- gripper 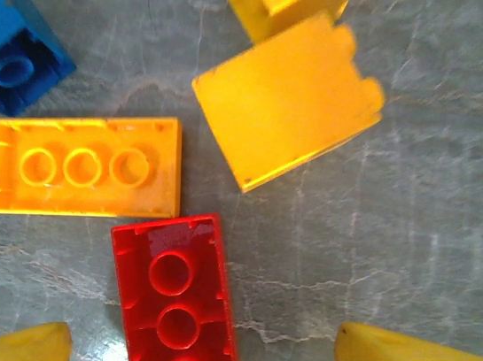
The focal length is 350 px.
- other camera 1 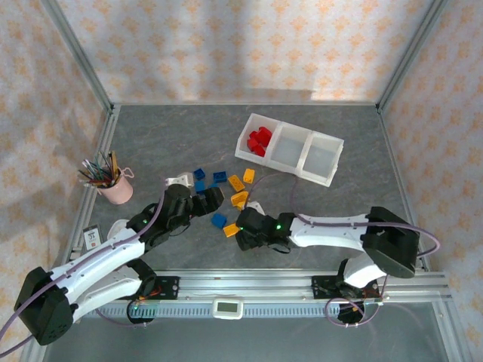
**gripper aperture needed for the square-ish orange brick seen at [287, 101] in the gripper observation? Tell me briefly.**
Probably around 1.5 inches.

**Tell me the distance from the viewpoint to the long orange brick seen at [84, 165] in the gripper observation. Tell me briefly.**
4.6 inches, roughly.

